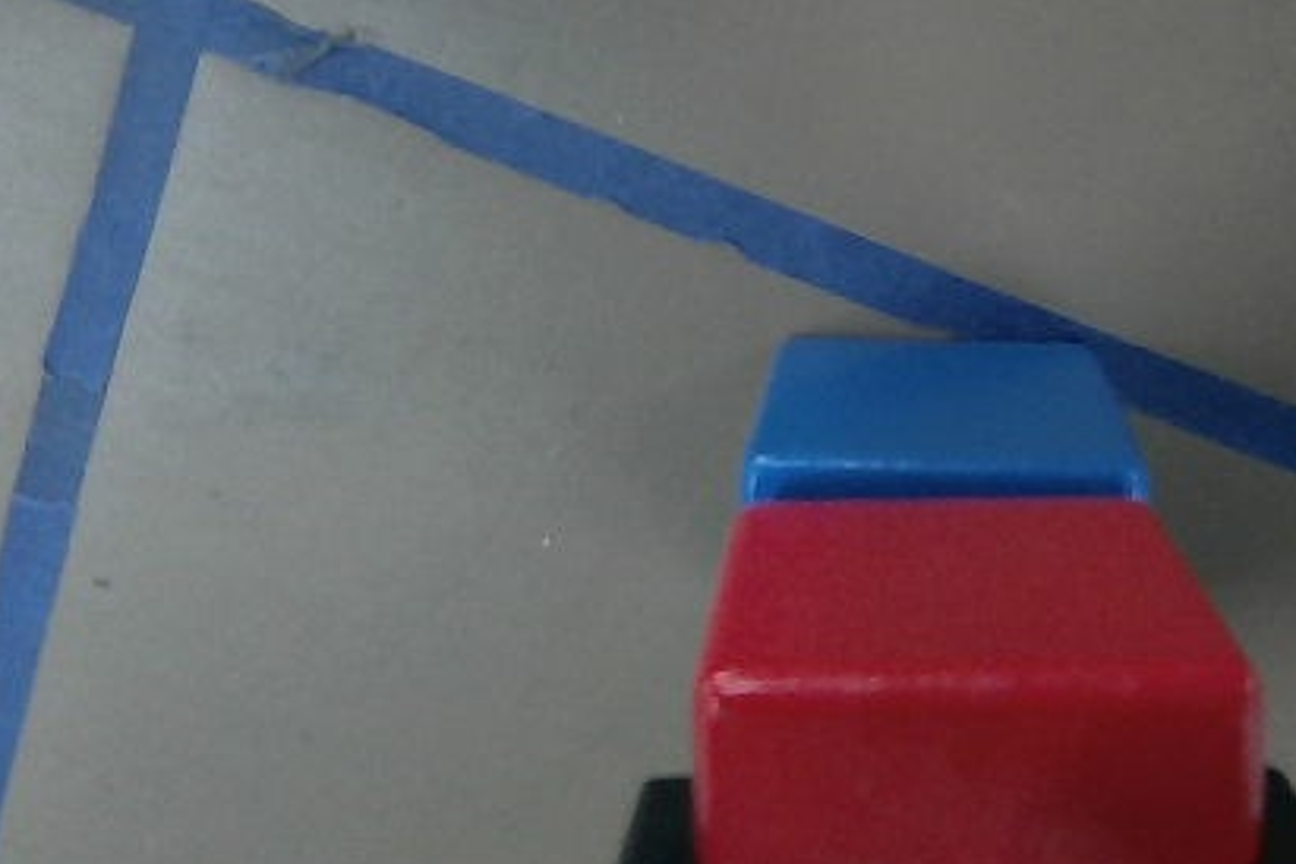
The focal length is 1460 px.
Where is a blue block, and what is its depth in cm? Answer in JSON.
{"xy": [938, 430], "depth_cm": 18.3}
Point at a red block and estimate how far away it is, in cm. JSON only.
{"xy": [972, 783], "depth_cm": 12.8}
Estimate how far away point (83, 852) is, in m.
0.250
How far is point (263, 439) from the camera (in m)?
0.228
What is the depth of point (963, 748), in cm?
12.7
